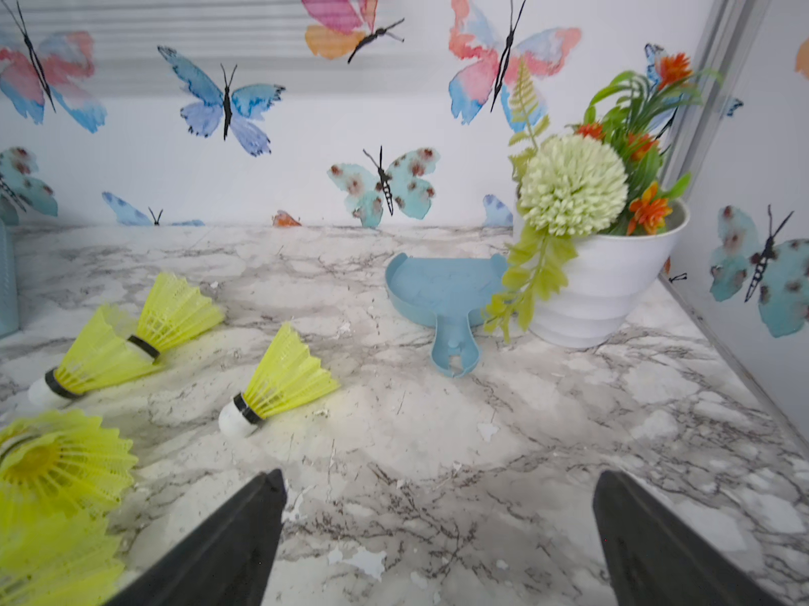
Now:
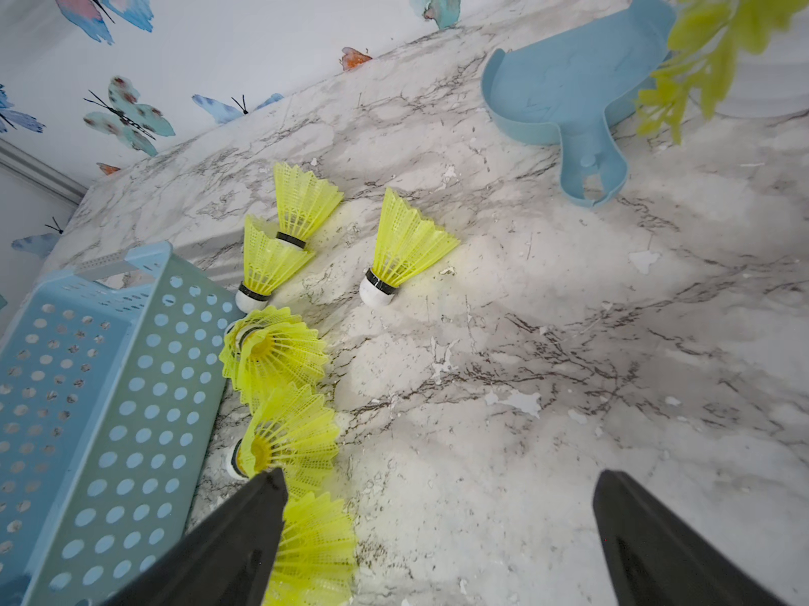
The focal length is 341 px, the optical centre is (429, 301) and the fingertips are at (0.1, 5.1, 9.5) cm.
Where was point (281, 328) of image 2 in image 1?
[79, 437]
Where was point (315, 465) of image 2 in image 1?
out of view
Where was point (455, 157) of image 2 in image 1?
[353, 316]
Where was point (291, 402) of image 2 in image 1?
[61, 548]
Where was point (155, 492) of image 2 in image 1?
out of view
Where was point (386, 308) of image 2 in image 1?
[243, 441]
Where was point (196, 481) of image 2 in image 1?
out of view
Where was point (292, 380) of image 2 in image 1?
[72, 513]
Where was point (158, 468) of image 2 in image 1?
out of view
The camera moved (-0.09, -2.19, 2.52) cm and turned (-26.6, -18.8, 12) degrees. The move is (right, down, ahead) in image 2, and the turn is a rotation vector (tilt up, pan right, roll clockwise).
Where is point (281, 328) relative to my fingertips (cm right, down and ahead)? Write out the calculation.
Same point in image 1: (79, 437)
Lens distortion: small, but non-square pixels can throw off triangulation
Estimated depth ~ 24.5 cm
Right of the camera ~ -10.7 cm
Down from the camera ~ 1.8 cm
Offset = (right, down, depth) - fingertips = (-10.7, 1.8, 24.5) - (0.1, 5.1, 9.5) = (-10.8, -3.3, 15.0) cm
Between the fingers? no
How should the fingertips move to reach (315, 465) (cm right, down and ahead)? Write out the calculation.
Same point in image 1: out of view, so can't triangulate
Estimated depth ~ 22.6 cm
Right of the camera ~ -7.6 cm
Down from the camera ~ 10.1 cm
Offset = (right, down, depth) - fingertips = (-7.6, 10.1, 22.6) - (0.1, 5.1, 9.5) = (-7.7, 5.0, 13.1) cm
Between the fingers? no
